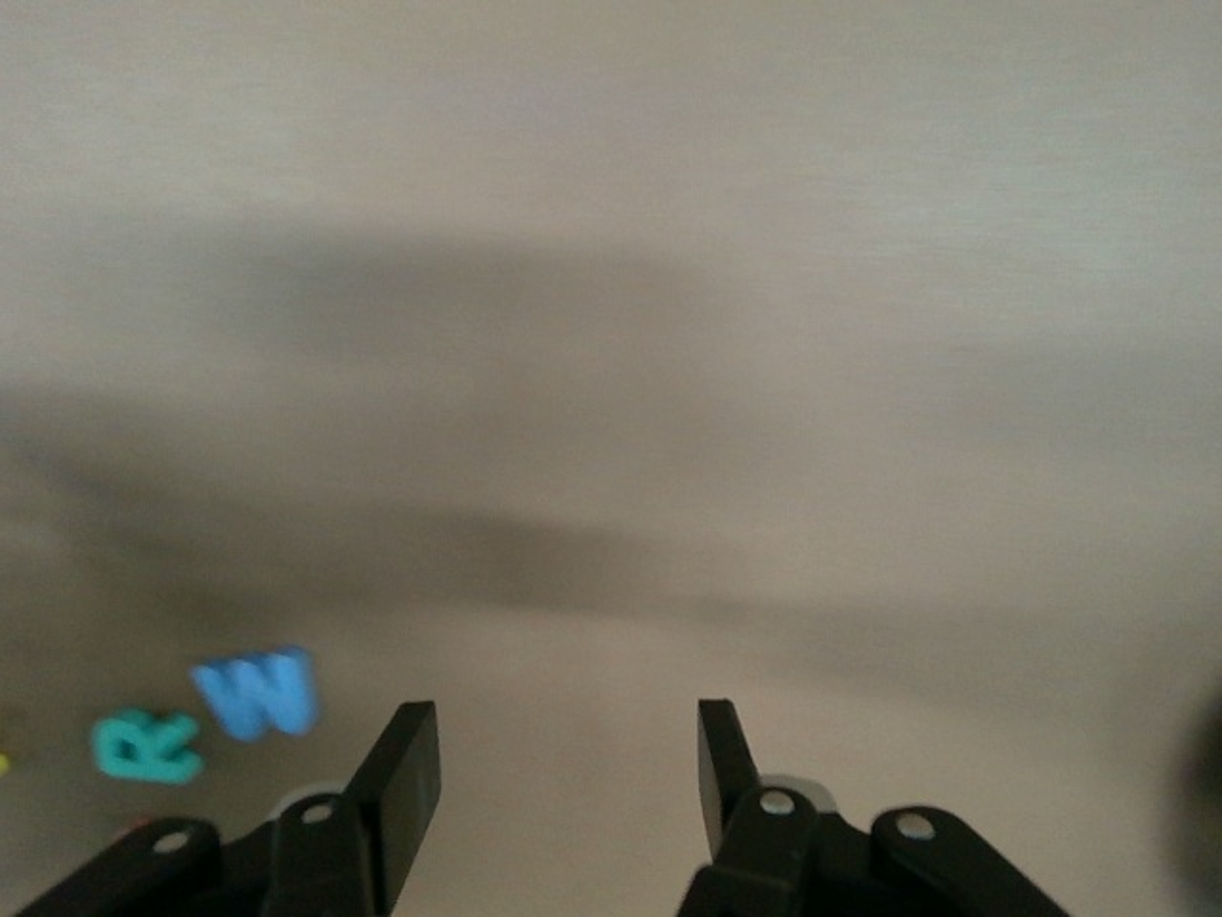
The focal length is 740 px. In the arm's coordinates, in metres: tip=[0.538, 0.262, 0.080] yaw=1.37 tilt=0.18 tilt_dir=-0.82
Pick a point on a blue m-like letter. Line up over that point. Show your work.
Blue m-like letter: pixel (260, 688)
Where the gripper would land: (606, 576)
Error right in the picture ≈ -0.124 m
Error up in the picture ≈ -0.045 m
Picture right, in the arm's axes = (cos(yaw), sin(yaw)) = (cos(1.37), sin(1.37)) = (0.199, 0.980)
Picture up, in the arm's axes = (-sin(yaw), cos(yaw)) = (-0.980, 0.199)
Move = error right × picture right + error up × picture up = -0.124 × (0.199, 0.980) + (-0.045) × (-0.980, 0.199) = (0.019, -0.130) m
New position = tip + move = (0.538, 0.262) + (0.019, -0.130) = (0.557, 0.132) m
Distance to move = √(0.019² + (-0.130)²) = 0.131 m
Lined up to begin with (within 0.02 m)? 0.131 ≥ 0.02, so no
